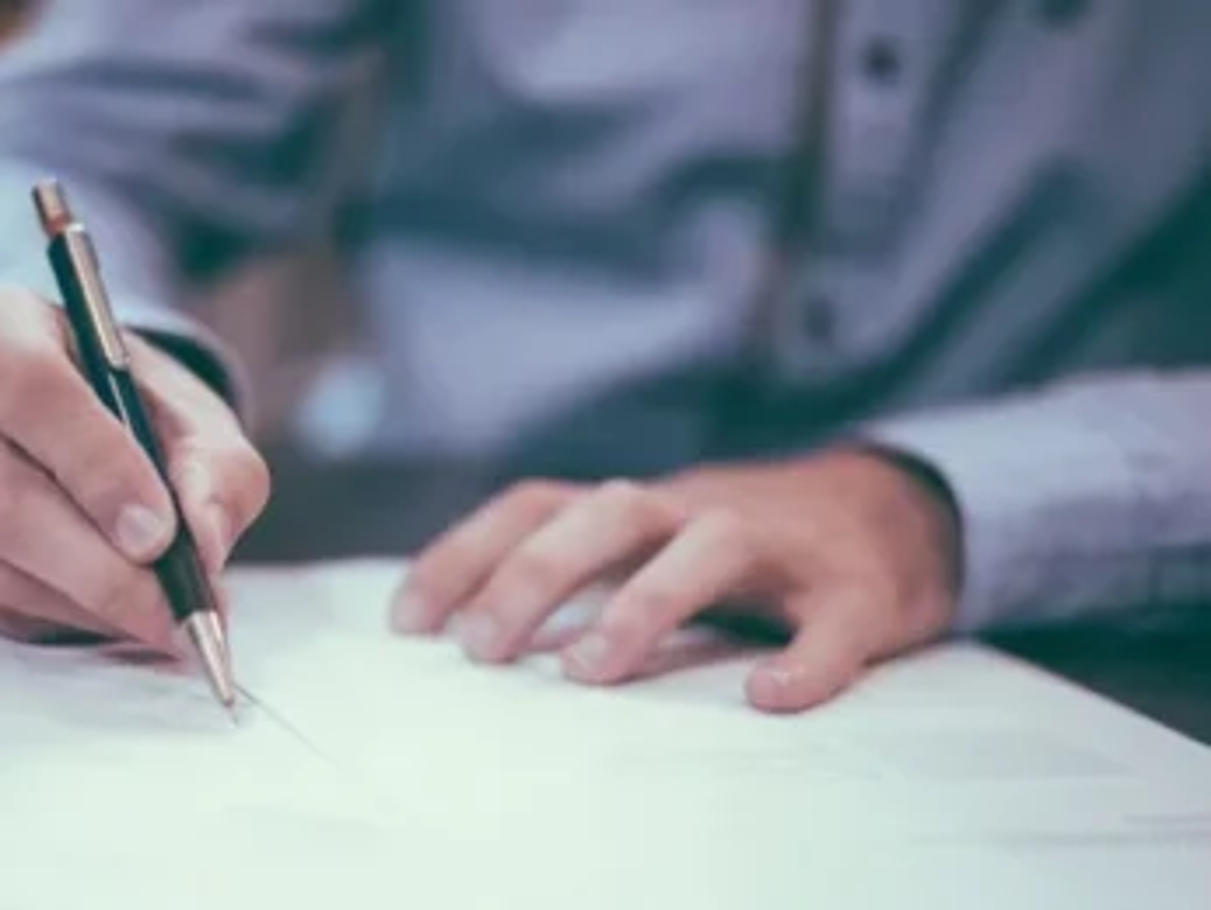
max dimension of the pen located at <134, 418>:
133 mm
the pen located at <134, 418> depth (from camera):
670 mm
